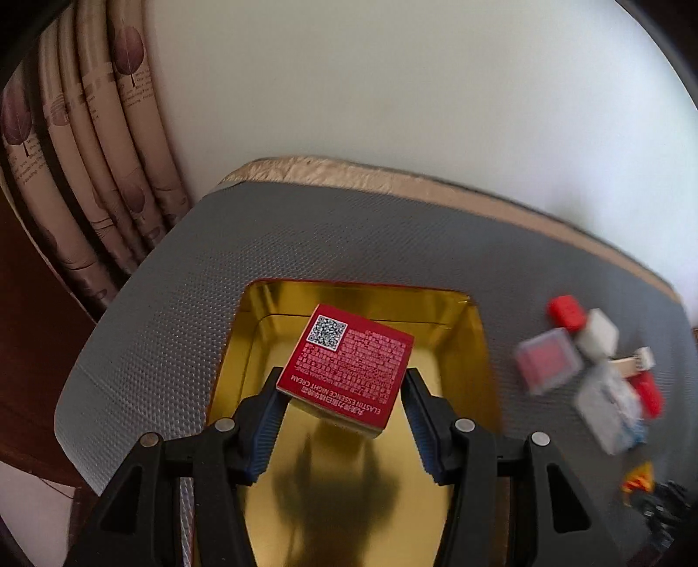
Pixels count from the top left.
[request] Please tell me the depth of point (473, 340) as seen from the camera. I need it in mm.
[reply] 178 millimeters.
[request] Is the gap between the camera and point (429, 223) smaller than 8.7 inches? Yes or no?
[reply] No.
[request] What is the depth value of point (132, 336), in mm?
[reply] 226 millimeters.
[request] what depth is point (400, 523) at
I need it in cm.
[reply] 13.9 centimeters.
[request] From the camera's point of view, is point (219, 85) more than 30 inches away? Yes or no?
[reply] No.
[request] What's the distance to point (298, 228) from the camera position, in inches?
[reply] 12.9 inches.
